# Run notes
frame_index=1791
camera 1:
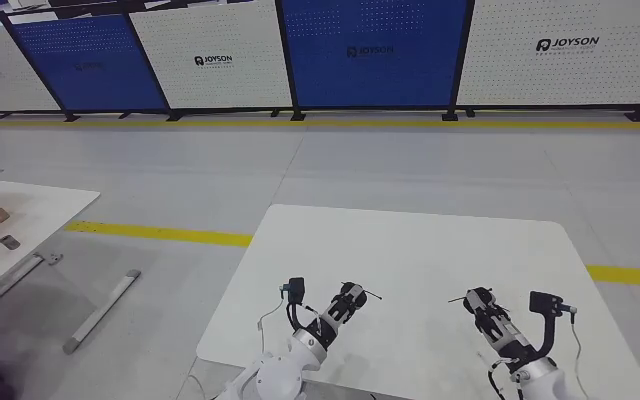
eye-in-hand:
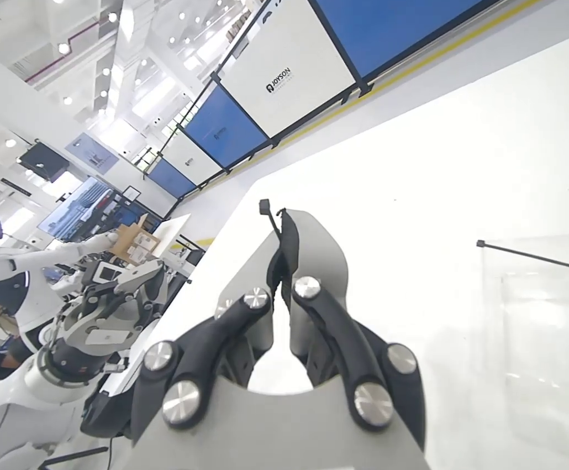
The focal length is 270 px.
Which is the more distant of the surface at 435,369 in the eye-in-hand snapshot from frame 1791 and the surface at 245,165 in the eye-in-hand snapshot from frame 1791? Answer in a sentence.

It's the surface at 245,165 in the eye-in-hand snapshot from frame 1791.

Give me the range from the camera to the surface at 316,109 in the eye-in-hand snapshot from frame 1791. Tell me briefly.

2.64 meters or so.

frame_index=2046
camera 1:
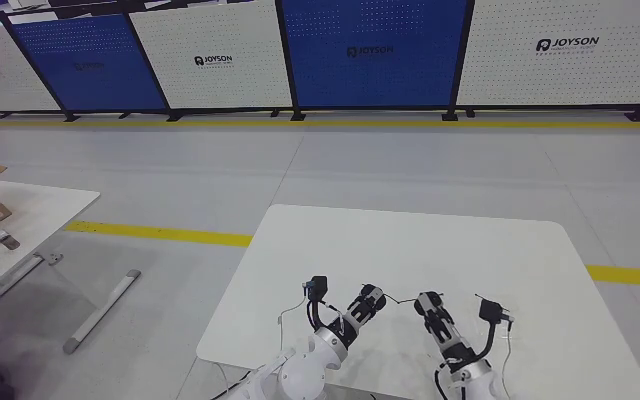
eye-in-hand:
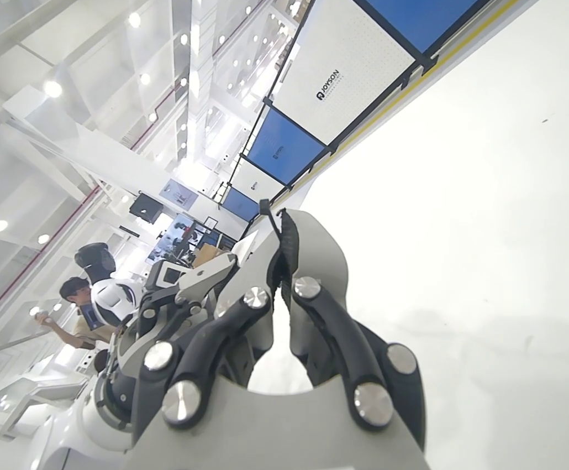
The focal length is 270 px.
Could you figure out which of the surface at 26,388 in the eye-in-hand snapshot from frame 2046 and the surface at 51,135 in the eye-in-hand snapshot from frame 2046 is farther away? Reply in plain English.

Probably the surface at 26,388 in the eye-in-hand snapshot from frame 2046.

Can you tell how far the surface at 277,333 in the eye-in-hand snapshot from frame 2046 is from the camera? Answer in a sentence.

I'd estimate 0.42 meters.

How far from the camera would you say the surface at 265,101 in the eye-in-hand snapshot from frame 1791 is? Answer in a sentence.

It's roughly 2.80 meters from the lens.

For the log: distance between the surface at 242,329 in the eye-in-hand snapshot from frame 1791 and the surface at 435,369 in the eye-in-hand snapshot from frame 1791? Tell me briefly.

Roughly 0.19 meters.

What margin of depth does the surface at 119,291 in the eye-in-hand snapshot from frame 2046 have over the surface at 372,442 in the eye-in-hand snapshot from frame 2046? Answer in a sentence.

It's 1.38 meters deeper.

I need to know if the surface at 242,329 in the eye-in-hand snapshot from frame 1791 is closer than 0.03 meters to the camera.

no

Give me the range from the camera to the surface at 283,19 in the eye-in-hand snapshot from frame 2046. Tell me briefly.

Approximately 5.79 meters.

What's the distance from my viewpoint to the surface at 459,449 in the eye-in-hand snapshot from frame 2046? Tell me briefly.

Depth: 0.14 meters.

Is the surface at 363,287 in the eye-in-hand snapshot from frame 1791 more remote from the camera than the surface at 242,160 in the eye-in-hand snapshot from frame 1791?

no

